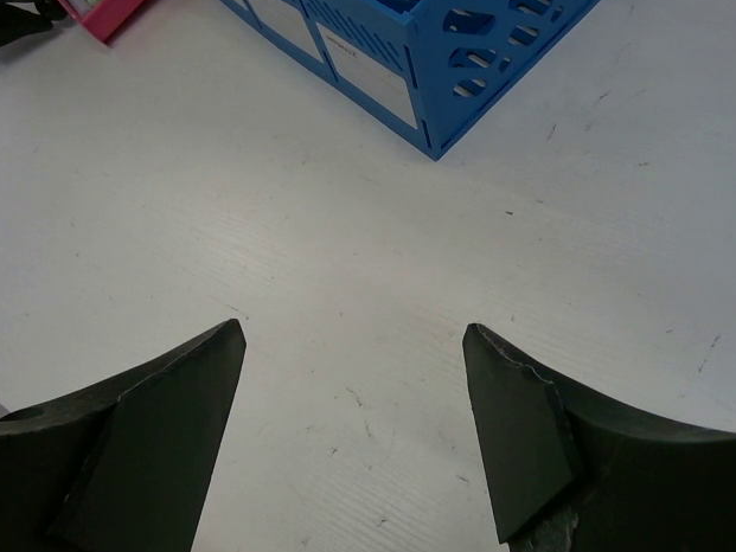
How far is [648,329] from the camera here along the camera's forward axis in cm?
27.2

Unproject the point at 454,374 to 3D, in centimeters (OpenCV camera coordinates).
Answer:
(5.5, 6.3, 29.2)

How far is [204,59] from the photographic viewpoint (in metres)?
0.443

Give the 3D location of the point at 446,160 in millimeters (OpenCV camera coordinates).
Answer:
(58, -85, 343)

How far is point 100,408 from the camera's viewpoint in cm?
7.9

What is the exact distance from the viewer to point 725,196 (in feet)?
0.933

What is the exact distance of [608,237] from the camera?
0.295 metres

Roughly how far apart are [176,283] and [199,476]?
0.928ft

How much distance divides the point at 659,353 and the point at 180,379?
268 mm

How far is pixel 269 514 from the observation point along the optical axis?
11.55 inches

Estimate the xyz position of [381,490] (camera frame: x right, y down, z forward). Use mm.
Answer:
(8, 132, 281)

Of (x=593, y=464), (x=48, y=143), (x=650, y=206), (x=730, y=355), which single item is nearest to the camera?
(x=593, y=464)

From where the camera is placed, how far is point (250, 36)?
17.20 inches

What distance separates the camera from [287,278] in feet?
1.132

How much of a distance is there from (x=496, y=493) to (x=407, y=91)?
9.52 inches

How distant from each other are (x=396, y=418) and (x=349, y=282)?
0.099 m

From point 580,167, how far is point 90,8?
0.486 m

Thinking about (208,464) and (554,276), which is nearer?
(208,464)

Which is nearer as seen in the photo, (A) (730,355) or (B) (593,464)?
(B) (593,464)

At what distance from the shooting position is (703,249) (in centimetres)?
27.8

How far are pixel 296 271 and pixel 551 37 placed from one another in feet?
0.840

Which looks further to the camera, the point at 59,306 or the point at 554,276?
the point at 59,306

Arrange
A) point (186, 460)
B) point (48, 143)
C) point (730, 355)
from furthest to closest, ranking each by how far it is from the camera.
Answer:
point (48, 143)
point (730, 355)
point (186, 460)
